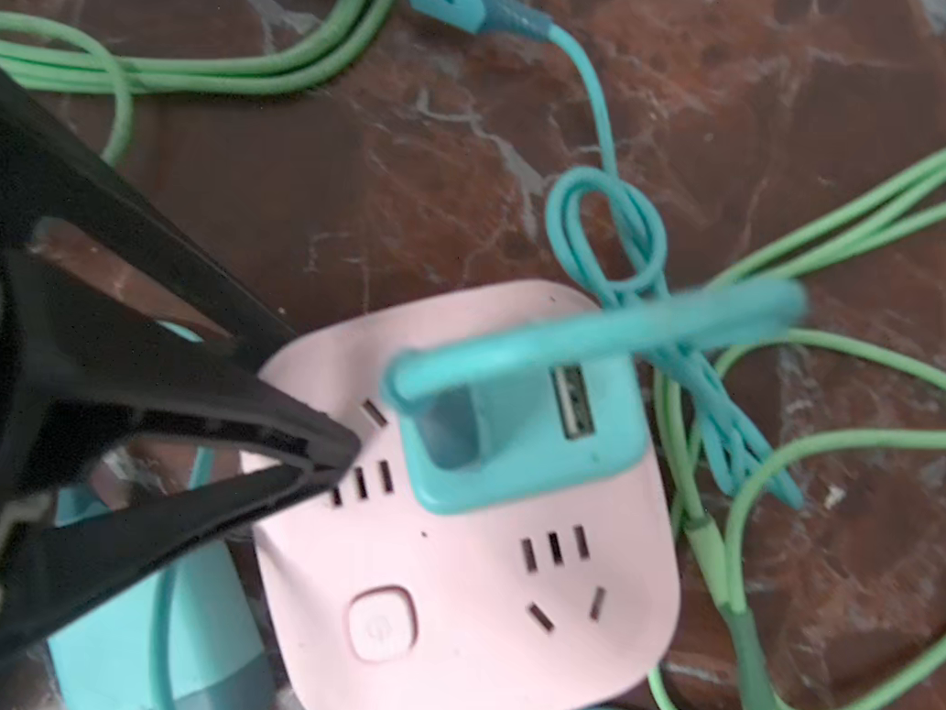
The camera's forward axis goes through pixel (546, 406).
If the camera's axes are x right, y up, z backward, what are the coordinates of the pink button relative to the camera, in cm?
(-3.6, -4.3, -14.6)

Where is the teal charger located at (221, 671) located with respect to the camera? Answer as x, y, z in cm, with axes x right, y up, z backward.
(-7.7, -5.8, -15.3)

